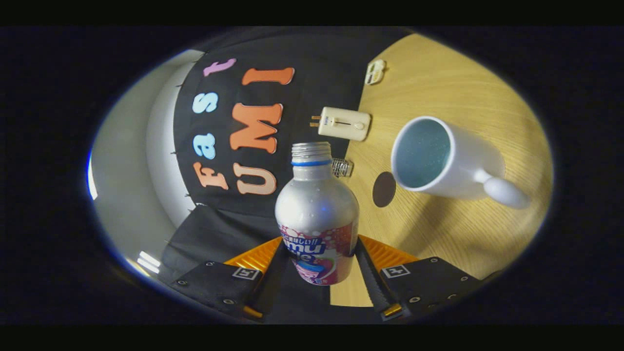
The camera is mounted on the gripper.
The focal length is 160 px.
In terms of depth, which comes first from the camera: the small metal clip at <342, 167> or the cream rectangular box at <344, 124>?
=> The cream rectangular box, I think.
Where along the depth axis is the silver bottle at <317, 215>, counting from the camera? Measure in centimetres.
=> I'd estimate 9.9 cm.
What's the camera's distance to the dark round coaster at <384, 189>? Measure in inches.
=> 13.9 in.
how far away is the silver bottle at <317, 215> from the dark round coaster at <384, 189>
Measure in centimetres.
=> It's about 30.0 cm.
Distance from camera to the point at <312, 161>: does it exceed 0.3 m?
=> No.
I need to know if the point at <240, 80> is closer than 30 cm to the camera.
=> No.
